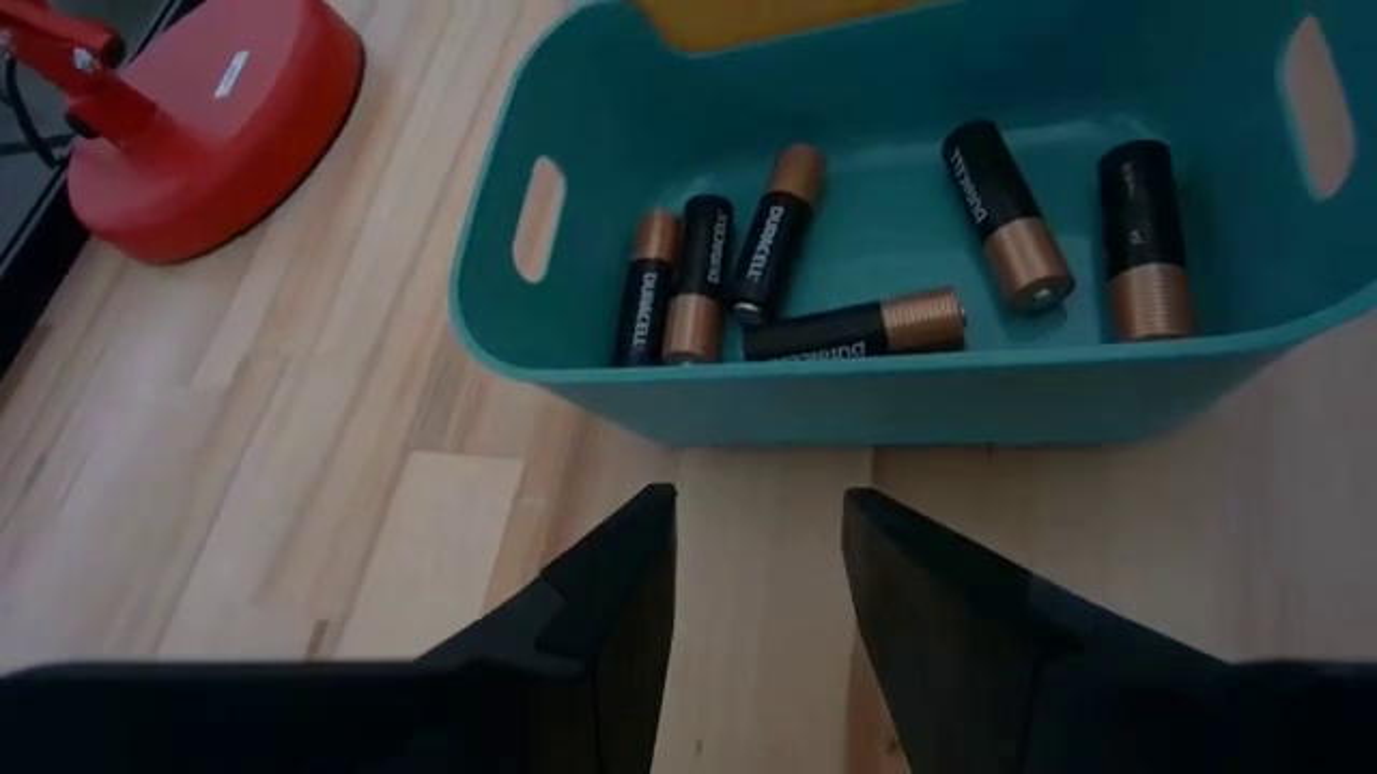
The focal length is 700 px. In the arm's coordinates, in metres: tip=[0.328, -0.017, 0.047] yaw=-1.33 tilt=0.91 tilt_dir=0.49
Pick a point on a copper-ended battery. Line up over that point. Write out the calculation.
Copper-ended battery: pixel (1145, 239)
Going straight down, the gripper lands at: (814, 594)
Gap right in the picture ≈ 0.079 m
Gap up in the picture ≈ 0.062 m
Picture right, in the arm's axes = (cos(yaw), sin(yaw)) = (cos(-1.33), sin(-1.33)) = (0.238, -0.971)
Picture up, in the arm's axes = (-sin(yaw), cos(yaw)) = (0.971, 0.238)
Move = gap right * picture right + gap up * picture up = 0.079 * (0.238, -0.971) + 0.062 * (0.971, 0.238) = (0.079, -0.062) m
Goal = tip + move = (0.328, -0.017) + (0.079, -0.062) = (0.407, -0.079) m
Length of the move = sqrt(0.079^2 + (-0.062)^2) = 0.100 m
Lined up to begin with (within 0.02 m)? 0.100 >= 0.02, so no
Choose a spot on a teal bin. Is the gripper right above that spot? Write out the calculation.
Teal bin: pixel (661, 125)
Going straight down, the gripper lands at: (814, 594)
Gap right in the picture ≈ -0.025 m
Gap up in the picture ≈ 0.121 m
Picture right, in the arm's axes = (cos(yaw), sin(yaw)) = (cos(-1.33), sin(-1.33)) = (0.238, -0.971)
Picture up, in the arm's axes = (-sin(yaw), cos(yaw)) = (0.971, 0.238)
Move = gap right * picture right + gap up * picture up = -0.025 * (0.238, -0.971) + 0.121 * (0.971, 0.238) = (0.112, 0.053) m
Goal = tip + move = (0.328, -0.017) + (0.112, 0.053) = (0.440, 0.036) m
Length of the move = sqrt(0.112^2 + 0.053^2) = 0.124 m
Lined up (within 0.02 m)? 0.124 >= 0.02, so no
